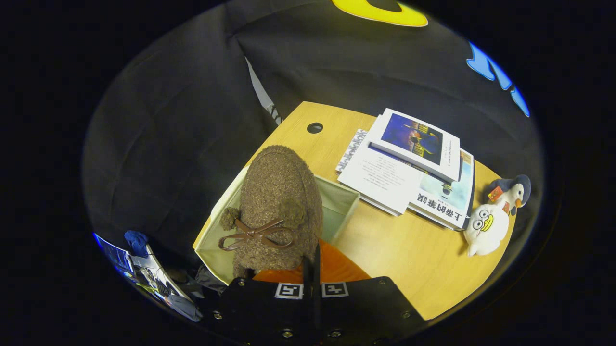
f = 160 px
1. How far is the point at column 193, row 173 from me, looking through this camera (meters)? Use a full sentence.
Looking through the camera, the point at column 193, row 173 is about 0.554 m away.
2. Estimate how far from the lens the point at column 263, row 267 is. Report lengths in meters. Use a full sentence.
From the viewpoint of this photo, the point at column 263, row 267 is 0.084 m away.
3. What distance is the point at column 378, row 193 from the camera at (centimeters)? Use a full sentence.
The camera sees the point at column 378, row 193 at a depth of 29.2 cm.
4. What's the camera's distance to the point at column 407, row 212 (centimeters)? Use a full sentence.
The distance between the lens and the point at column 407, row 212 is 32.2 cm.
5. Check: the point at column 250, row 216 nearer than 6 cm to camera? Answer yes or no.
No
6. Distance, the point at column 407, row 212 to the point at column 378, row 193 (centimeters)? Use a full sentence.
The point at column 378, row 193 lies at a distance from the point at column 407, row 212 of about 12.5 cm.
